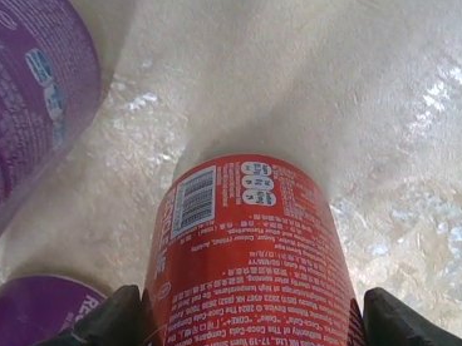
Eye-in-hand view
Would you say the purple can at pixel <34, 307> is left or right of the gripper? left
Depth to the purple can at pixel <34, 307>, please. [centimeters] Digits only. 19.5
